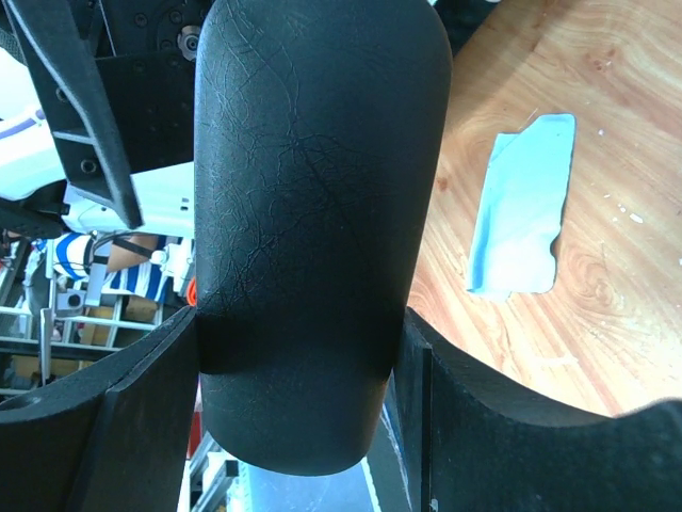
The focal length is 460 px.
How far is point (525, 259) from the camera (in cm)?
35.2
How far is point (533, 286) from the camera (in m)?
0.341
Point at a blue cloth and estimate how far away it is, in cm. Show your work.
Location: (522, 208)
Edge pixels: (508, 296), (534, 121)
Apparent size = √((534 − 508)² + (296 − 121)²) = 177 px
Physical size ≈ 14.2 cm
Distance from the camera = focal length × physical size / apparent size = 460 × 14.2 / 177 = 36.9 cm
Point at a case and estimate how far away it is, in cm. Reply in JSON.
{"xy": [313, 213], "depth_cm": 10.6}
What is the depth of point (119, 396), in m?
0.079
